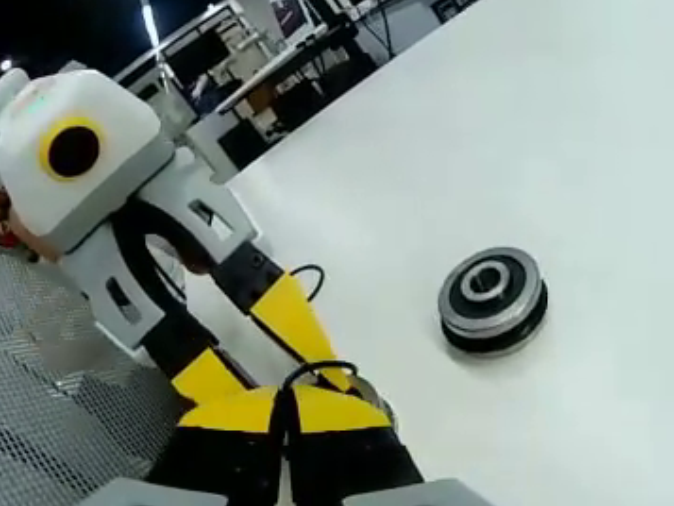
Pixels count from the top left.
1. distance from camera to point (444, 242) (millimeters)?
Approx. 208 mm.
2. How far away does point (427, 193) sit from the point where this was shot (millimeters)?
Approx. 255 mm.
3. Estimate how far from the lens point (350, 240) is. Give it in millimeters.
Approx. 264 mm.
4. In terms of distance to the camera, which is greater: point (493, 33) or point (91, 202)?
Point (493, 33).
